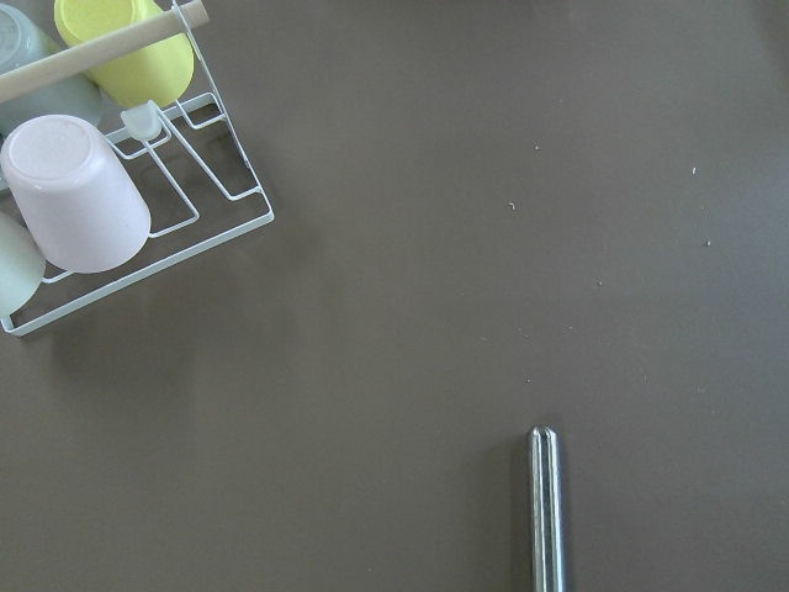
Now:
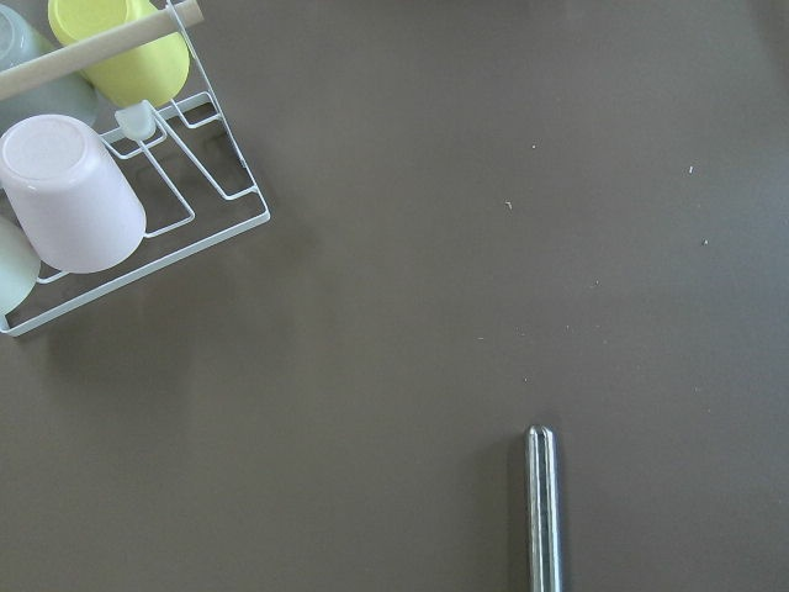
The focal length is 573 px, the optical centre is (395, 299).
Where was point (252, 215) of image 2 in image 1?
[255, 215]
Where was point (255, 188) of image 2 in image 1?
[259, 188]
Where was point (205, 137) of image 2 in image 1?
[209, 137]
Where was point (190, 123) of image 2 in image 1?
[194, 124]
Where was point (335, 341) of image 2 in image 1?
[339, 341]
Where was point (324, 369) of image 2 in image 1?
[328, 369]
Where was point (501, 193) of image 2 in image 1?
[504, 194]
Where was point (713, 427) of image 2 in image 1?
[715, 428]
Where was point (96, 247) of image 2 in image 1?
[101, 247]
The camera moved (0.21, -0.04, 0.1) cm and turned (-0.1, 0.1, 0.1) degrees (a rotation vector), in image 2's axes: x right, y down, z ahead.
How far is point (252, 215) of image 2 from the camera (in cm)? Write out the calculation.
Match in image 1: (255, 215)
Lens distortion: small
Corrected for the turn = (255, 215) rotated by (0.1, -0.1, -0.1) degrees = (254, 214)
Disparity in x = 254 - 252 = 2 px, too small to triangulate
Depth ≈ 49.4 cm
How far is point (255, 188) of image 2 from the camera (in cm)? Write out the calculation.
Match in image 1: (259, 188)
Lens distortion: small
Corrected for the turn = (259, 188) rotated by (0.1, -0.1, -0.1) degrees = (258, 187)
Disparity in x = 258 - 255 = 3 px, too small to triangulate
Depth ≈ 49.3 cm
